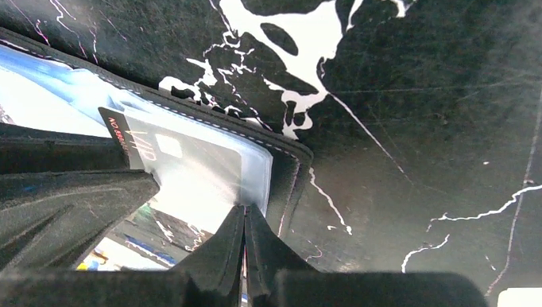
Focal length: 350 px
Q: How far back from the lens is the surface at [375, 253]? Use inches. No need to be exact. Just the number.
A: 6
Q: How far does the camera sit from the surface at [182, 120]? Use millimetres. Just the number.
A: 113
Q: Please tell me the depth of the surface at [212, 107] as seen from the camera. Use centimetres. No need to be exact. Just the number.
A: 11
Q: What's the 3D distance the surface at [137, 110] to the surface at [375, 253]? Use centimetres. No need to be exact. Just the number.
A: 11
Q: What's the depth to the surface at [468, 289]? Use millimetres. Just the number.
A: 34
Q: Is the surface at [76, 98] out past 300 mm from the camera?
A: no
